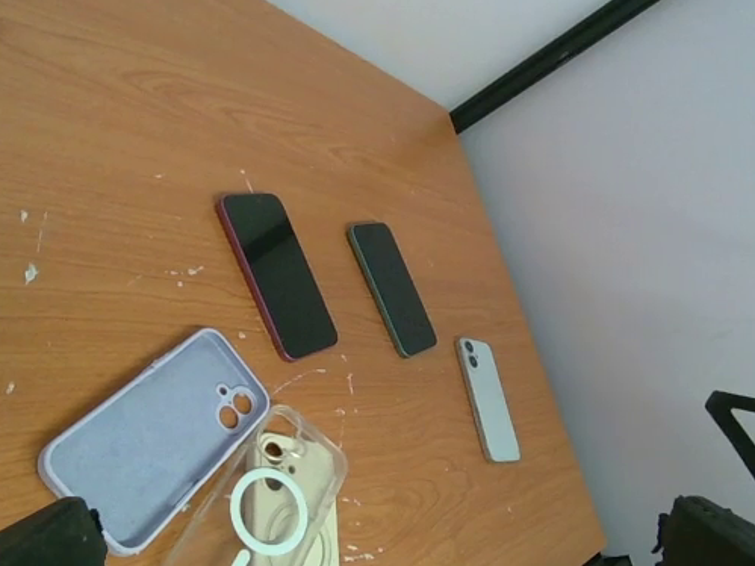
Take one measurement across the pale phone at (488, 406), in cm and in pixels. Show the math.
Real size ≈ 14.6 cm
Endpoints: (469, 338), (505, 462)
Size in the image = √((505 - 469)² + (462 - 338)²) = 129 px
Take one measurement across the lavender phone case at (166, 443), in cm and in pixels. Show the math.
Real size ≈ 7.7 cm
Endpoints: (117, 392), (204, 483)
Size in the image = √((204 - 117)² + (483 - 392)²) = 126 px
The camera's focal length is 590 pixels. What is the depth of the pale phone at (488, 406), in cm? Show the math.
Distance from the camera = focal length × real size / size in the image = 590 × 14.6 / 129 = 66.8 cm
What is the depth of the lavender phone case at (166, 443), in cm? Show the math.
Distance from the camera = focal length × real size / size in the image = 590 × 7.7 / 126 = 36.1 cm
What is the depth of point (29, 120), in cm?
38.0
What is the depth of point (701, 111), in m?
0.78
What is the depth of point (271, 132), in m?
0.58
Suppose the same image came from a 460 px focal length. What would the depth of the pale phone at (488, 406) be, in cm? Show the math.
Distance from the camera = focal length × real size / size in the image = 460 × 14.6 / 129 = 52.1 cm
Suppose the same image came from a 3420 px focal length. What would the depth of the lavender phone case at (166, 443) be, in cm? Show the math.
Distance from the camera = focal length × real size / size in the image = 3420 × 7.7 / 126 = 209.0 cm
